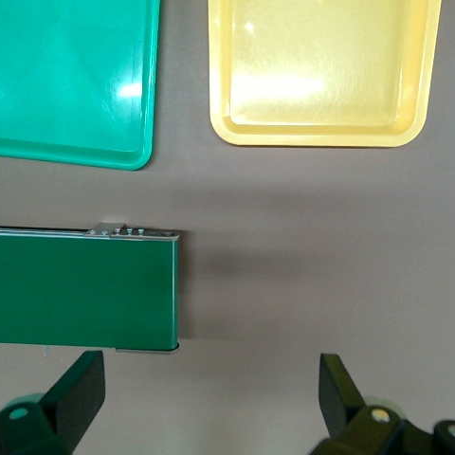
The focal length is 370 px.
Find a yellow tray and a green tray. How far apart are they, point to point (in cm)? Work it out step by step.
Yellow tray: pixel (311, 71), depth ≈ 45.8 cm
Green tray: pixel (52, 76), depth ≈ 46.3 cm
Gap across the image ≈ 32.8 cm
Depth gap = 46.3 − 45.8 = 0.5 cm
Straight-line distance = √(gap across the image² + depth gap²) = √(32.8² + 0.5²) = 32.8 cm
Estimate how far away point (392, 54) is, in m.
0.452
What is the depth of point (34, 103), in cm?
47.2
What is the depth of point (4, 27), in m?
0.451
